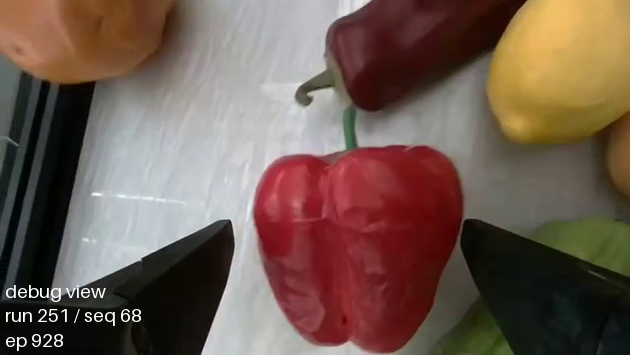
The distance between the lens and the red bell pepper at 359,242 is 88 millimetres.
